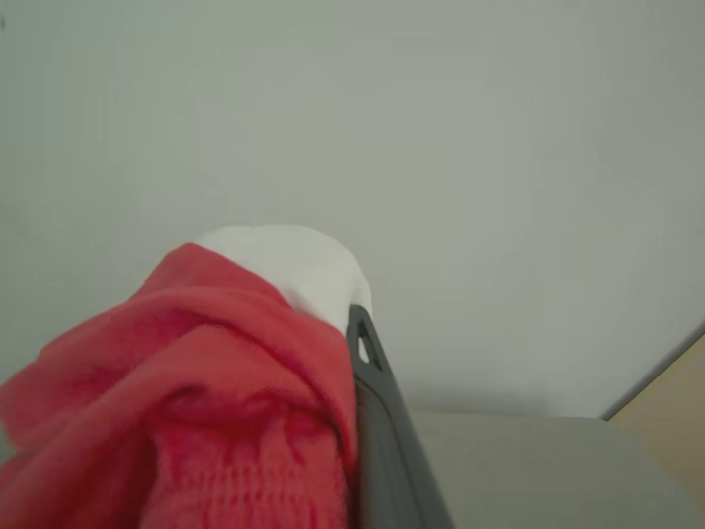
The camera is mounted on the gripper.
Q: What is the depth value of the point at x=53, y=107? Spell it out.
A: Two hundred sixty-six millimetres.
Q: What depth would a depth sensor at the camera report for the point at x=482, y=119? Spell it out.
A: Three hundred ninety-two millimetres.
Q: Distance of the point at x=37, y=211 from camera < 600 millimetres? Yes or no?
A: Yes.
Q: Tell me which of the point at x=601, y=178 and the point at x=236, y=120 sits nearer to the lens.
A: The point at x=236, y=120.
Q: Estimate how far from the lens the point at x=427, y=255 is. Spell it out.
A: Four hundred eighty-six millimetres.
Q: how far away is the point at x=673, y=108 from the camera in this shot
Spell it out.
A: Four hundred thirty-three millimetres.
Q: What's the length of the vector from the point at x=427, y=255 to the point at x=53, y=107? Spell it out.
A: Four hundred seven millimetres.
